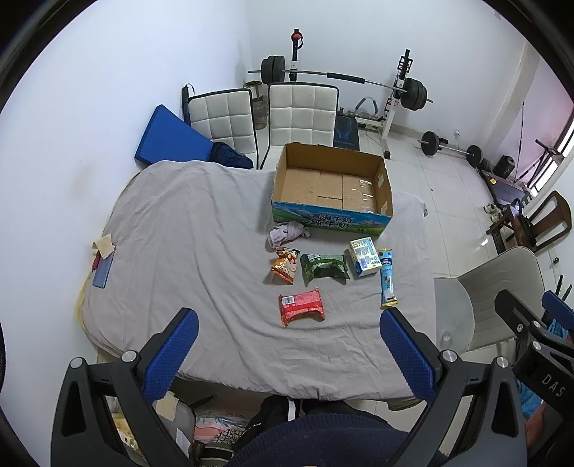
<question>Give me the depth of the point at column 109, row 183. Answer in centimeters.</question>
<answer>About 61.8cm.</answer>
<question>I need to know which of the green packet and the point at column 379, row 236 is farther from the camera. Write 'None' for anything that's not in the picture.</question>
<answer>The point at column 379, row 236 is further away.</answer>
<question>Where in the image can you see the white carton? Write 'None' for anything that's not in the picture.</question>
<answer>column 364, row 257</answer>
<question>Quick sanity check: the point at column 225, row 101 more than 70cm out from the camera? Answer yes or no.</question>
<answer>yes</answer>
